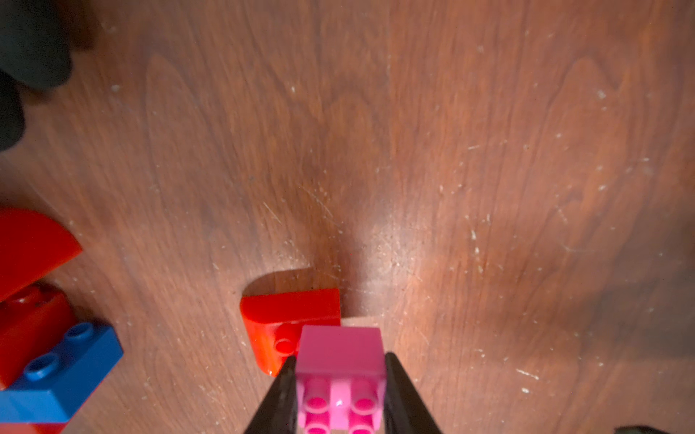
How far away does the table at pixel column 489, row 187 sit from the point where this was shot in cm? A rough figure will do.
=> 10 centimetres
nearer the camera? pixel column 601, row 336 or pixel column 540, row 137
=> Pixel column 540, row 137
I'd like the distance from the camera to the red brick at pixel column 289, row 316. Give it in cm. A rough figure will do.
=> 10 centimetres
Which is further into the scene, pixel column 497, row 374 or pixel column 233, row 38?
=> Pixel column 497, row 374
